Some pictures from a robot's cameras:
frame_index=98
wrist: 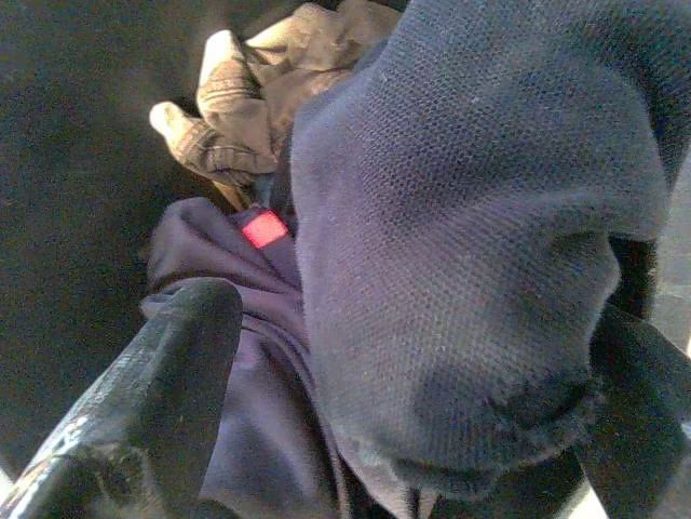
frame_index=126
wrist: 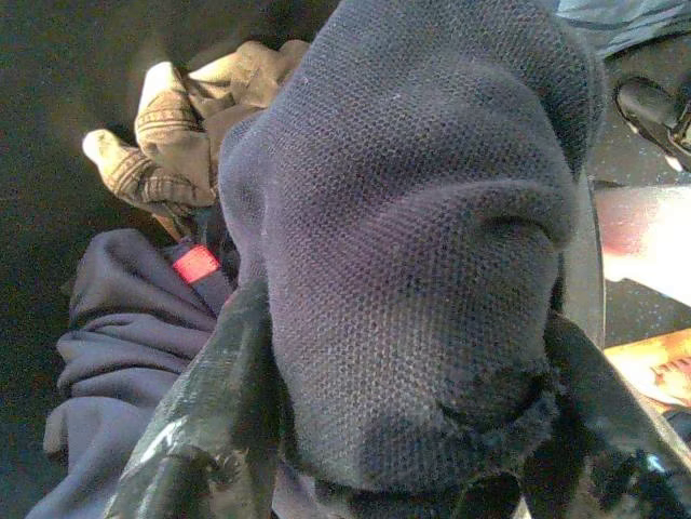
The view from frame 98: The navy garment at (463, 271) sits 59 mm from the camera.
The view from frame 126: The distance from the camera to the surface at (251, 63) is 236 mm.
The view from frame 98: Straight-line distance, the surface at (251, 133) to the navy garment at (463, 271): 225 mm.
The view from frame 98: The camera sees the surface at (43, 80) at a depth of 214 mm.
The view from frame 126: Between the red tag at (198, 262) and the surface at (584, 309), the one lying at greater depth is the red tag at (198, 262).
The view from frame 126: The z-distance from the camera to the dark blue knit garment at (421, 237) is 58 mm.
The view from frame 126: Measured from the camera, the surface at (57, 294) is 253 mm away.
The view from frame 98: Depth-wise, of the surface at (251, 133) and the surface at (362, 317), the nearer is the surface at (362, 317).
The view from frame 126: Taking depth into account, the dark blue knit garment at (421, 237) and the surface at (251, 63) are 214 mm apart.
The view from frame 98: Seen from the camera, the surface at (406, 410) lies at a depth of 65 mm.
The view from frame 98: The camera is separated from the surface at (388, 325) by 65 mm.
